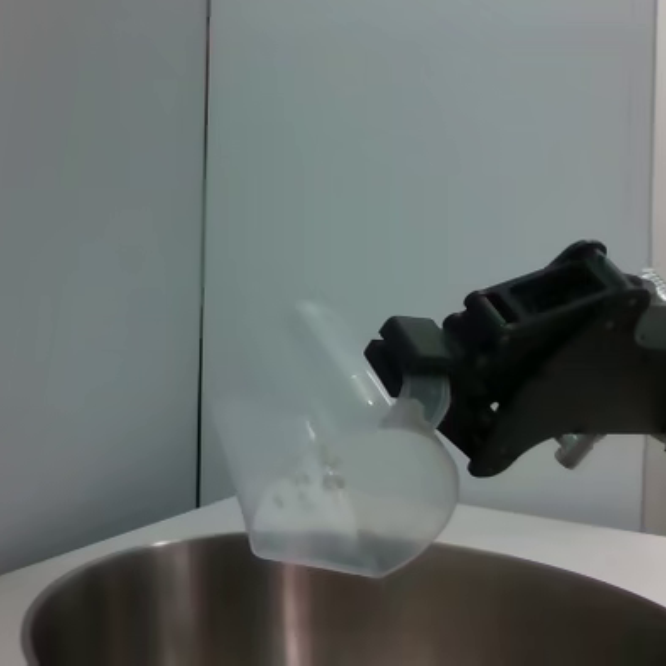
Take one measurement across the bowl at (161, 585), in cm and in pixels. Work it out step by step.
Real size ≈ 20.1 cm
Edge pixels: (36, 599), (646, 599)
Apparent size = 646 − 36 = 610 px
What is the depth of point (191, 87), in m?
0.938
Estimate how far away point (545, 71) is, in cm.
82.7
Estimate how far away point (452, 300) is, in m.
0.869
